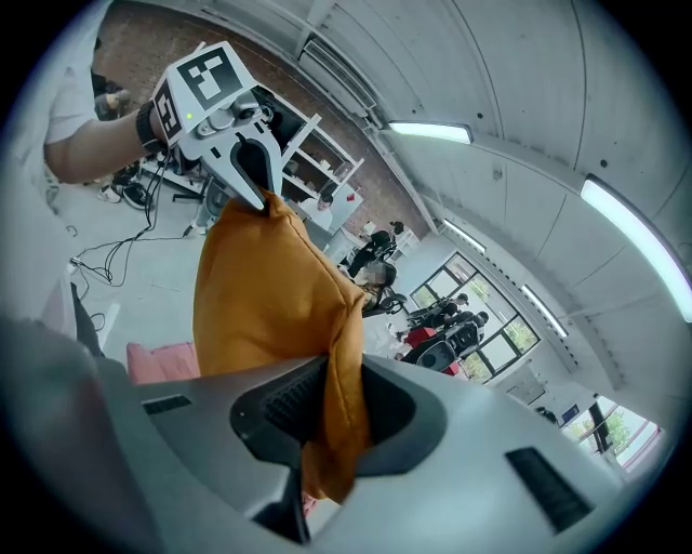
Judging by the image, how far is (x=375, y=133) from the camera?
2.432 metres

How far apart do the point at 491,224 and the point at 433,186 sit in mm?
1643

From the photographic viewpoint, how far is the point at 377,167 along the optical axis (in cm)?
329.6

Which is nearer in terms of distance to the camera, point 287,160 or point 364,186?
point 287,160

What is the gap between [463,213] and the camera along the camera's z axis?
9.679ft

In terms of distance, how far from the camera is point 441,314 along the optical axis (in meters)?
2.979

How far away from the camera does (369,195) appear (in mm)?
3724

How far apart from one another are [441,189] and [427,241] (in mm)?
2460

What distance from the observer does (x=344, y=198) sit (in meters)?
2.962

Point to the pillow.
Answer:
(261,304)

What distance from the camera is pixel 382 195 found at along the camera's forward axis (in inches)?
151.30

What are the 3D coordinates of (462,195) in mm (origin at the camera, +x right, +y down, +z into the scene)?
(2295, -1591, 2661)

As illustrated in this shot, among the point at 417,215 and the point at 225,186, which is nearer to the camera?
the point at 225,186

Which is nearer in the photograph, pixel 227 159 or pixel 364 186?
pixel 227 159

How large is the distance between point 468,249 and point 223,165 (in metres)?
5.970

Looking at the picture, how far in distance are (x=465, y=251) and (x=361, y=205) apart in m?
3.653

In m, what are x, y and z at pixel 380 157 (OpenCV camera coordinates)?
(0.753, -2.631, 3.154)

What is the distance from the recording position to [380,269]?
1.362m
